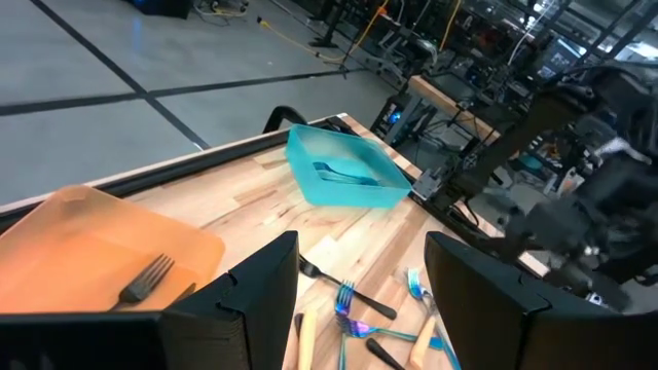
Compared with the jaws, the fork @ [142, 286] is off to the left.
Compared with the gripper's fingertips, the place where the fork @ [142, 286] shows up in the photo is lower.
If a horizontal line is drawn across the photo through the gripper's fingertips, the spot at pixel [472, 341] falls below it.
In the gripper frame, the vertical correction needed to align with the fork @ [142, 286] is 169 mm down.
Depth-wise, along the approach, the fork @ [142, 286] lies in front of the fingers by 206 mm.
